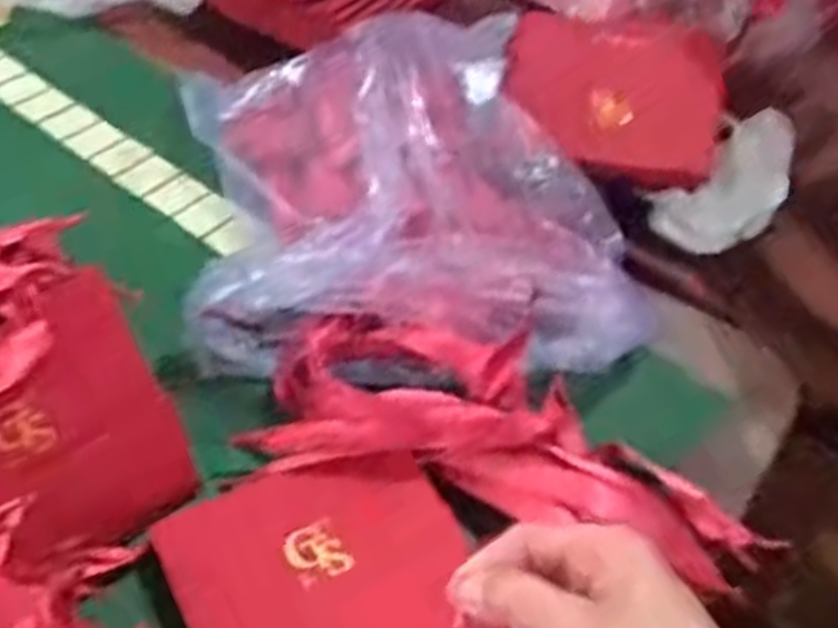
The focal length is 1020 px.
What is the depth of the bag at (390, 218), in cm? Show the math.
Opposite edges: (182, 312), (653, 309)
Actual size ≈ 30.1 cm
Size in pixels = √((653 − 182)² + (312 − 309)²) = 471 px
Depth = focal length × actual size / size in pixels = 1020 × 30.1 / 471 = 65.2 cm
